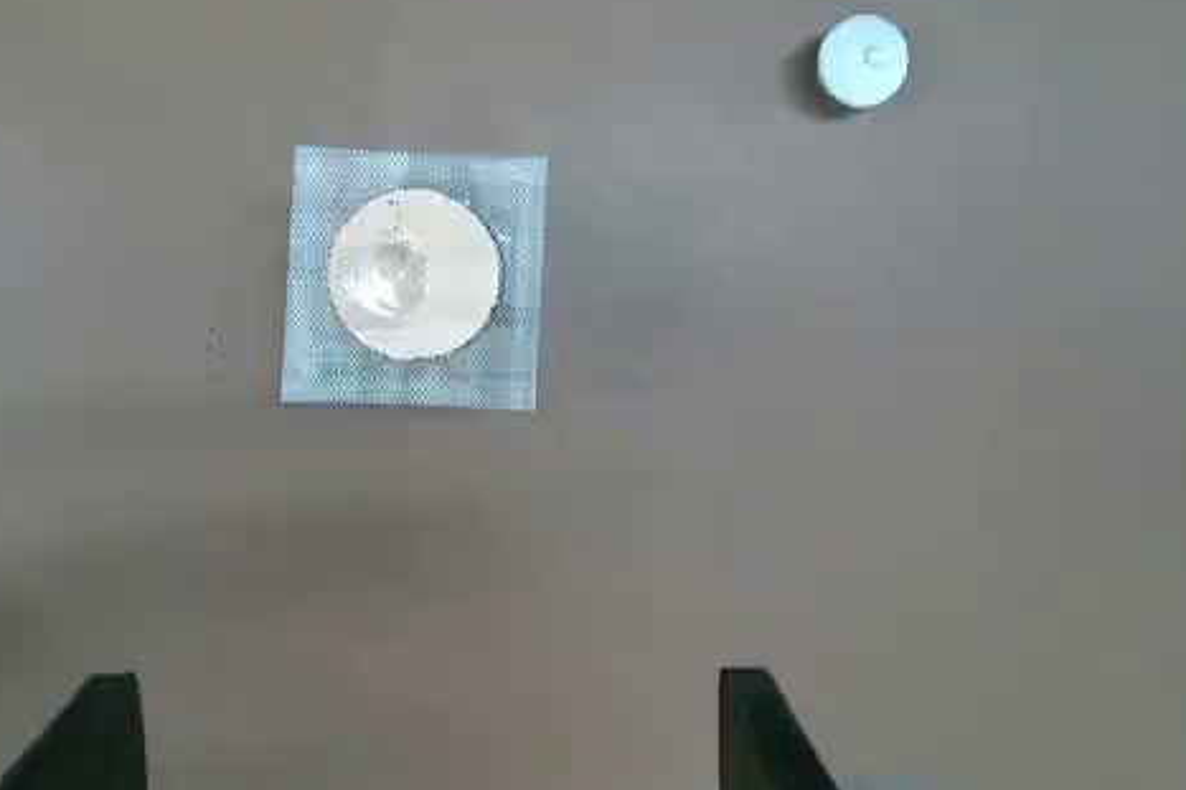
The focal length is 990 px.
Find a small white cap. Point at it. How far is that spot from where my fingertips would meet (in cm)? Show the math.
Where the fingertips would meet: at (439, 676), depth ~ 15.6 cm
Small white cap: at (859, 54), depth ~ 56.2 cm
Ahead = object depth - fingertip depth = 56.2 - 15.6 = 40.6 cm
Right of the fingertips ~ 21.9 cm
Down from the fingertips ~ -21.4 cm
Total distance = sqrt(ahead**2 + right**2 + down**2) = sqrt(40.6**2 + 21.9**2 + (-21.4)**2) = 50.9 cm
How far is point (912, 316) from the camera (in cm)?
59.7
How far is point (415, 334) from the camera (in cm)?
47.7
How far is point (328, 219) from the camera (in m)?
0.484
